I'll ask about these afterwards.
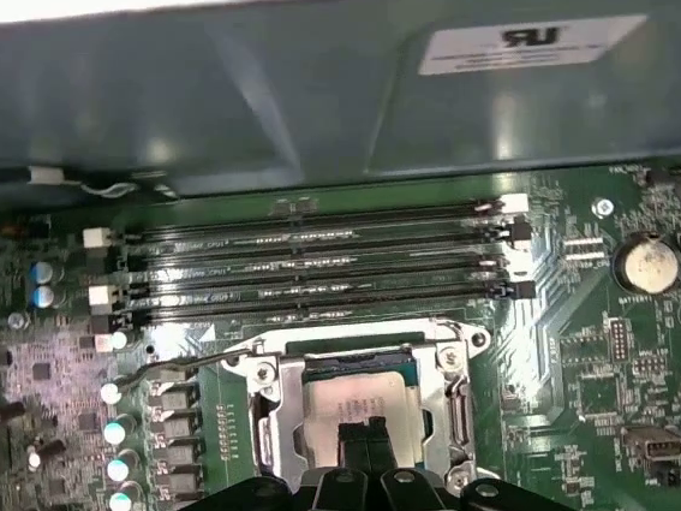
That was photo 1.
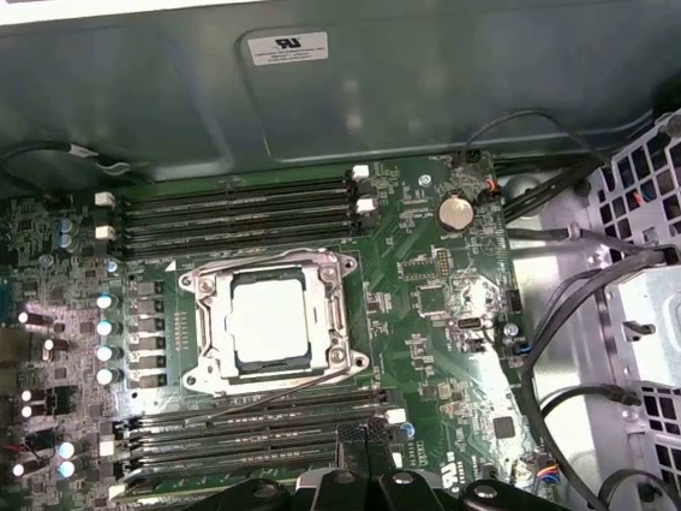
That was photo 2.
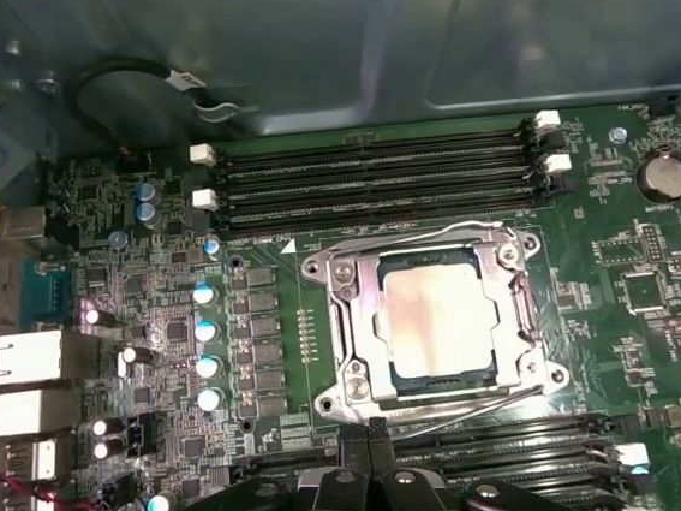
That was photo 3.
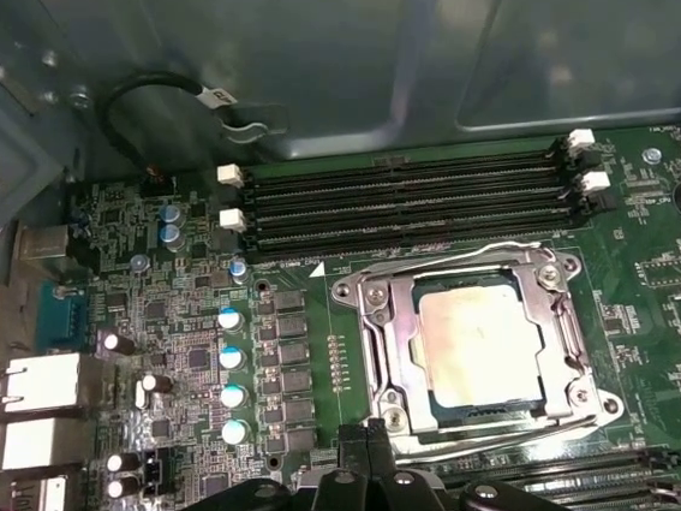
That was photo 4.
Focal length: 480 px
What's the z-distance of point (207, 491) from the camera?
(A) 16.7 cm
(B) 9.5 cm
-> A
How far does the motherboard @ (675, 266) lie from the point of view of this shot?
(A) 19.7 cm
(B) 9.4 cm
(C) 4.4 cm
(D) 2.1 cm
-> A
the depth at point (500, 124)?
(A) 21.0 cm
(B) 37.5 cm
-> A
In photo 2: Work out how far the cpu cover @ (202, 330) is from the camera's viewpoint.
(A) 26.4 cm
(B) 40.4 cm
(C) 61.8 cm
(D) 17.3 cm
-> A
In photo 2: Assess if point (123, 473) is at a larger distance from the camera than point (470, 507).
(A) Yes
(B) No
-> A
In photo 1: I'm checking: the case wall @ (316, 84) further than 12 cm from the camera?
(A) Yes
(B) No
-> B
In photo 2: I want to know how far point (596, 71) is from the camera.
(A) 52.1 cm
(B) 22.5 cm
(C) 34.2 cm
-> B
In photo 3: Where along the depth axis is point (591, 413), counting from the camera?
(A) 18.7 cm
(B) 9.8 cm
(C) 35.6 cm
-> A
